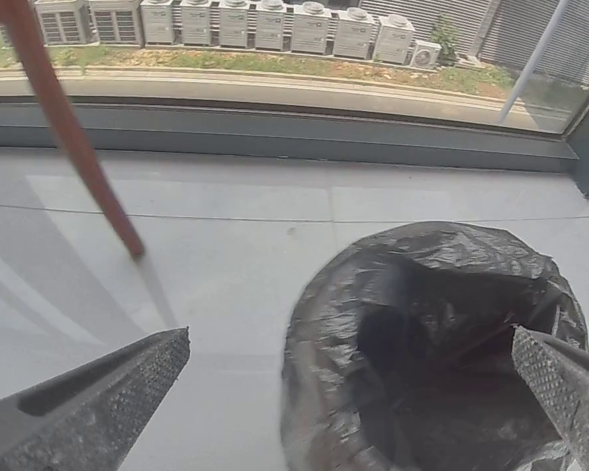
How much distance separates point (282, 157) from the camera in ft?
2.056

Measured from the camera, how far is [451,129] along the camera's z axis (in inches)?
25.70

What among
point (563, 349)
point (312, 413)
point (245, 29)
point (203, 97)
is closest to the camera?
point (563, 349)

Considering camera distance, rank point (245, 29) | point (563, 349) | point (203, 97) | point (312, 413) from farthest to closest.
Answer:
point (203, 97) > point (245, 29) > point (312, 413) > point (563, 349)

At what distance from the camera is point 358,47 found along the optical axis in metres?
0.521

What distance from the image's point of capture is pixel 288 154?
62.1 centimetres

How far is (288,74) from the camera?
56.5 cm

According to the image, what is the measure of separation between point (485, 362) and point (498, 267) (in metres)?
0.104

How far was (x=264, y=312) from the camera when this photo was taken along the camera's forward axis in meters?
0.478

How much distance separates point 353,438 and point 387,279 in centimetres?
11.5

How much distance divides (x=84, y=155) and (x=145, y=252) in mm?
216

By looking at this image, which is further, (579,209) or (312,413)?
(579,209)

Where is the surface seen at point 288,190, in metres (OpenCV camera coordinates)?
(-0.011, -0.076, 0.593)

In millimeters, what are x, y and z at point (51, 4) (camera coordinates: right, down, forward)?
(-415, -351, 424)

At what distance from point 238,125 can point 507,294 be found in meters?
0.497

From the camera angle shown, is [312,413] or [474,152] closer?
[312,413]

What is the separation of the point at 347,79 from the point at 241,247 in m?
0.352

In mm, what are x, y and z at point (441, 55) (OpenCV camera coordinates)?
(264, -321, 529)

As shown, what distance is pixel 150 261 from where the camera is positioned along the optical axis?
498 mm

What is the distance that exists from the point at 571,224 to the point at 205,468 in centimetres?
79.9

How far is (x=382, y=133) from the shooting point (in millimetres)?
622

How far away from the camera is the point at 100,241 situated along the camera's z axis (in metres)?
0.503

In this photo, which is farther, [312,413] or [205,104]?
[205,104]
